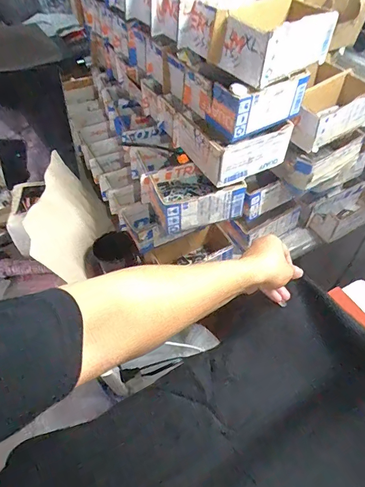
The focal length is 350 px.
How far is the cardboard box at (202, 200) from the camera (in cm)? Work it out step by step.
Endpoints: (149, 196), (245, 196)
Real size ≈ 17.3 cm
Size in the image = 245 − 149 = 96 px
Depth = focal length × real size / size in the image = 350 × 17.3 / 96 = 63.1 cm
